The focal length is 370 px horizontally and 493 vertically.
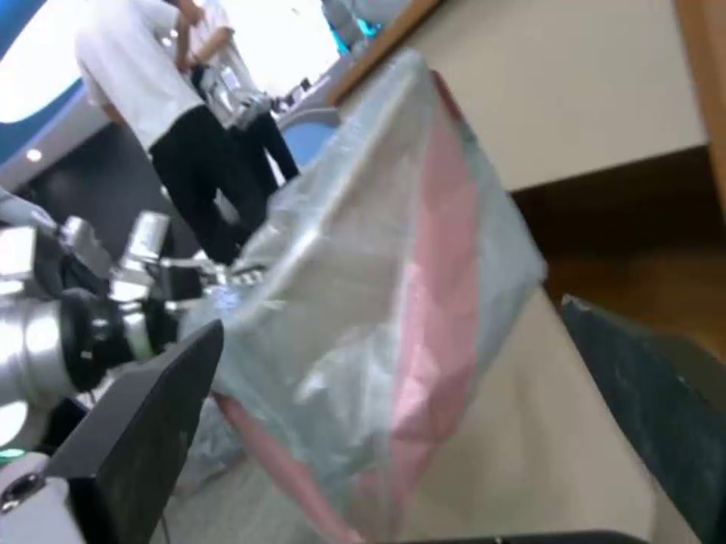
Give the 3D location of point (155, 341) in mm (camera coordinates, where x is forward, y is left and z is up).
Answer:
(312, 179, -42)

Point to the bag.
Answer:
(378,264)

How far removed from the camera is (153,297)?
1.003 ft

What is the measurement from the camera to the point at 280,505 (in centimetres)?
75.9

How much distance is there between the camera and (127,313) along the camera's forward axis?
29.8 cm

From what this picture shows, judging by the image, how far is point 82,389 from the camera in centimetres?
28.9

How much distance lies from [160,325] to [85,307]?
0.057 m

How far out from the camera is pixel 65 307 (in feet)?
0.938

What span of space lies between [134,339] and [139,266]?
0.049m

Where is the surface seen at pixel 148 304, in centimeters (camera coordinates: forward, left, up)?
(30.4, 18.0, -1.8)

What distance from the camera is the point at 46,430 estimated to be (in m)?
0.283

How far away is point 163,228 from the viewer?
0.350 metres

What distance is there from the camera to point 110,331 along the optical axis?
0.966 feet
